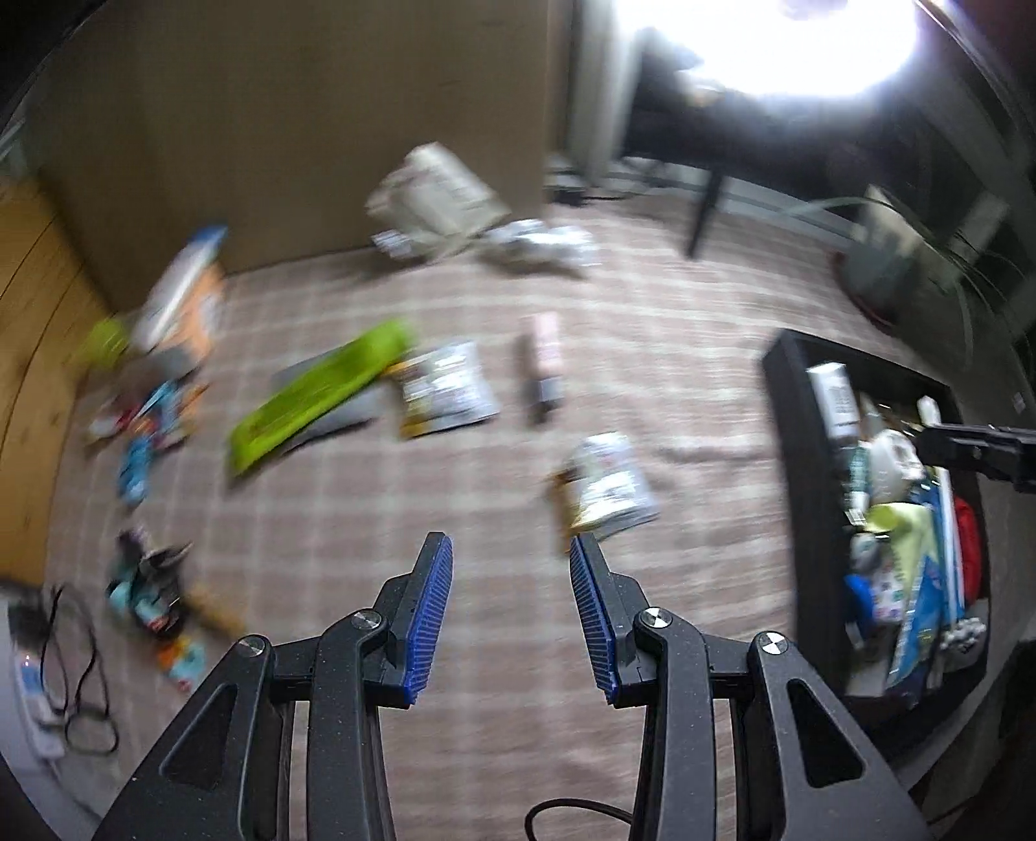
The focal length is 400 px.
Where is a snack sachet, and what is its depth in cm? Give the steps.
Position in the image: (606, 486)
Endpoints: (580, 444), (616, 533)
Span in pixels = √((616 − 580)² + (533 − 444)²) = 96 px
Physical span ≈ 5.9 cm
Distance from the camera = focal length × physical span / span in pixels = 400 × 5.9 / 96 = 24.6 cm
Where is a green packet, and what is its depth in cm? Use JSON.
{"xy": [324, 385], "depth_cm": 24.9}
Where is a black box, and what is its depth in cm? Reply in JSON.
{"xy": [787, 421], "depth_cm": 24.6}
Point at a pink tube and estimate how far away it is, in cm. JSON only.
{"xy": [542, 353], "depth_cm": 26.2}
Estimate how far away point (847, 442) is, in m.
0.20
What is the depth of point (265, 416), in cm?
24.1
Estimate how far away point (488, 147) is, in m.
0.27
